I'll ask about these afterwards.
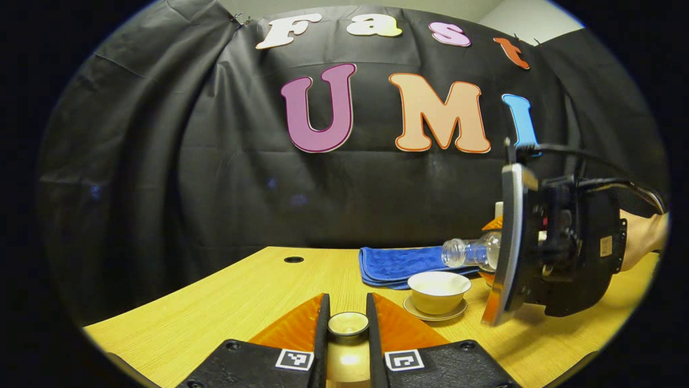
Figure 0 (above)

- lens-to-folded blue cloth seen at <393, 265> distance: 41.5 cm
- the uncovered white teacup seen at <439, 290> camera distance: 24.3 cm
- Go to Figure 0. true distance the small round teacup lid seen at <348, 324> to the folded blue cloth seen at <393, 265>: 34.3 cm
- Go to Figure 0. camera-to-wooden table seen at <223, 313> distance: 22.3 cm
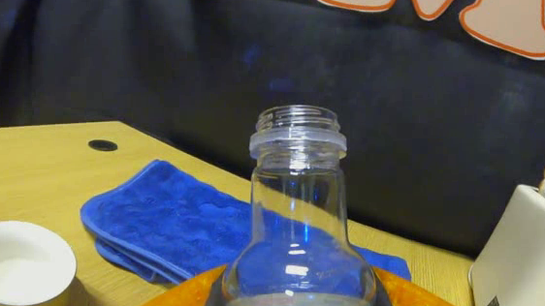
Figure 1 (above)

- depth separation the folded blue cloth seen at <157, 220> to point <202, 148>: 27.7 cm
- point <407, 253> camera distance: 40.8 cm
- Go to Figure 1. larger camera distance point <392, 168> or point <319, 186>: point <392, 168>
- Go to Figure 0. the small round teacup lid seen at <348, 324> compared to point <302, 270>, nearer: the small round teacup lid seen at <348, 324>
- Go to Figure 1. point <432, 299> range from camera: 9.3 cm
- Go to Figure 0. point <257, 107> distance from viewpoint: 65.7 cm
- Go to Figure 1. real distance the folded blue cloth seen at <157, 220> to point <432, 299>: 28.7 cm
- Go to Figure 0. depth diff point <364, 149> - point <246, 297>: 34.6 cm
